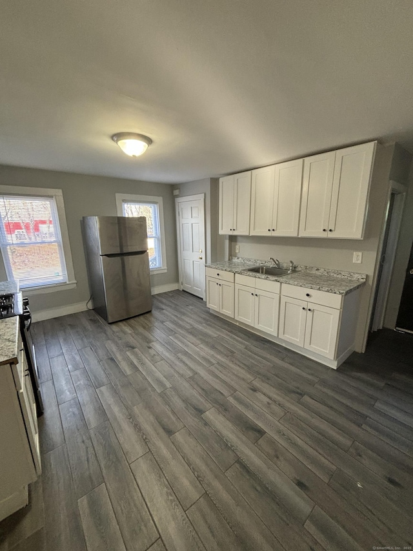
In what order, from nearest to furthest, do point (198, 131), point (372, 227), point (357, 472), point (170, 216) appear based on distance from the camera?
point (357, 472) < point (198, 131) < point (372, 227) < point (170, 216)

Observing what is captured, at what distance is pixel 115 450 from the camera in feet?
5.10

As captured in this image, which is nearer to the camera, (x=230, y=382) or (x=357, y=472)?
(x=357, y=472)

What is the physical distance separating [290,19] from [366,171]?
1739 millimetres

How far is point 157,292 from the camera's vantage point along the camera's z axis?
16.3ft

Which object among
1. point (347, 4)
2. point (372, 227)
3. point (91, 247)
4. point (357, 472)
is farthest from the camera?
point (91, 247)

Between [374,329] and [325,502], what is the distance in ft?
8.80

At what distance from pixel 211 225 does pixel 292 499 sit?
3.60 metres

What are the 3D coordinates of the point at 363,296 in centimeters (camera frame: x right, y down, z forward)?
(180, 24, 252)

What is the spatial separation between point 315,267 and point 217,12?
2693 millimetres

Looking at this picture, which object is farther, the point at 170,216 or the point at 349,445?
the point at 170,216

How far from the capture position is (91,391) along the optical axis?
2105 mm

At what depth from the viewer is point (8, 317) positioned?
1630 millimetres

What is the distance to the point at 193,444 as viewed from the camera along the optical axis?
159 cm

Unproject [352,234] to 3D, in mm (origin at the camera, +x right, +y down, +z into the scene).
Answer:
(1537, -434, 2309)

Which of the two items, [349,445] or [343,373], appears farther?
[343,373]

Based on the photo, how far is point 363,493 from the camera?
1.29 metres

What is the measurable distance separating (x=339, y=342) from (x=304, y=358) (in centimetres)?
45

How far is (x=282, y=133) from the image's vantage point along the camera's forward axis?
1983mm

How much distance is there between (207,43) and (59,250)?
12.0ft

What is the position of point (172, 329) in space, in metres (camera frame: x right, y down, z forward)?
(-0.51, 0.81, 3.32)

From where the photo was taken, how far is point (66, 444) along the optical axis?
1598mm

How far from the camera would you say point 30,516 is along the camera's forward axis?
1208 mm
